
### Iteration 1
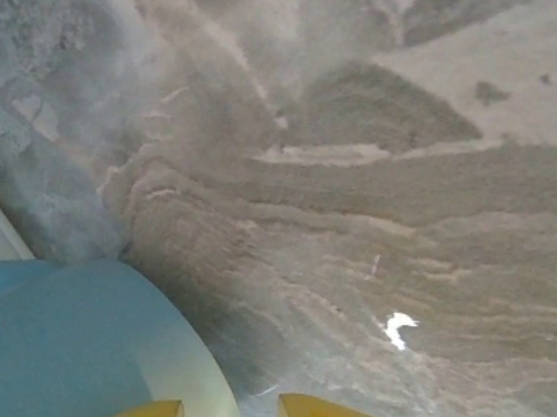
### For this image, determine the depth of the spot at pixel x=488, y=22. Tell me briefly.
Close to 67 millimeters.

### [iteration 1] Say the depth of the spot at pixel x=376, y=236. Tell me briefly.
Maybe 91 millimeters.


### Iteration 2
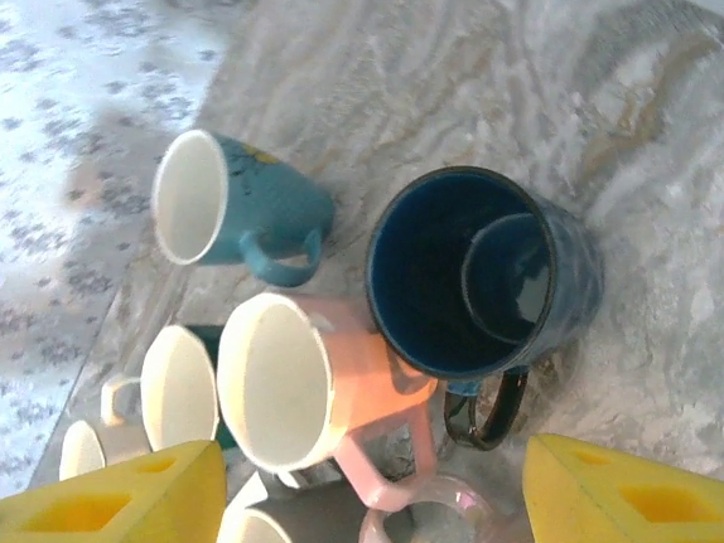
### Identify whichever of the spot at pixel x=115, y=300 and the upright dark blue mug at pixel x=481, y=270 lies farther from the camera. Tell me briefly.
The spot at pixel x=115, y=300 is farther.


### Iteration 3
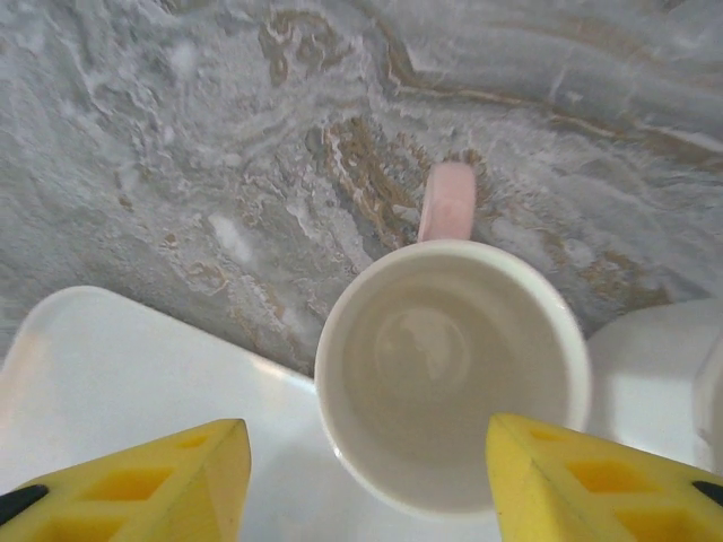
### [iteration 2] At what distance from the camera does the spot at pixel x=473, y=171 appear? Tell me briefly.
197 millimeters, roughly.

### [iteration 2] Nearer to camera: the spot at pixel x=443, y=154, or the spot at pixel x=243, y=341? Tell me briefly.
The spot at pixel x=243, y=341 is in front.

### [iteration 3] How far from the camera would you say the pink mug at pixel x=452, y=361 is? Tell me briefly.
230 millimeters from the camera.

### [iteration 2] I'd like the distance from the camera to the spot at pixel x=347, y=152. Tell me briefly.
361 millimeters from the camera.

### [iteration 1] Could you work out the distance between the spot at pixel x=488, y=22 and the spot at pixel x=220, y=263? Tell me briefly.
About 71 millimeters apart.

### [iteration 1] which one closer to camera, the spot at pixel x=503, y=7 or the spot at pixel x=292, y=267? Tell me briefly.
the spot at pixel x=503, y=7

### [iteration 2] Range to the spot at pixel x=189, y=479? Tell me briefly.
Roughly 78 millimeters from the viewpoint.

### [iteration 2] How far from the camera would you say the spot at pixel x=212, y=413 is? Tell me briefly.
The camera is 262 millimeters from the spot at pixel x=212, y=413.

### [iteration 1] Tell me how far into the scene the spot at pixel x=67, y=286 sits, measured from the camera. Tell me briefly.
That's 111 millimeters.

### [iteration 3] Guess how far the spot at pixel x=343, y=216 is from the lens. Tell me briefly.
241 millimeters or so.

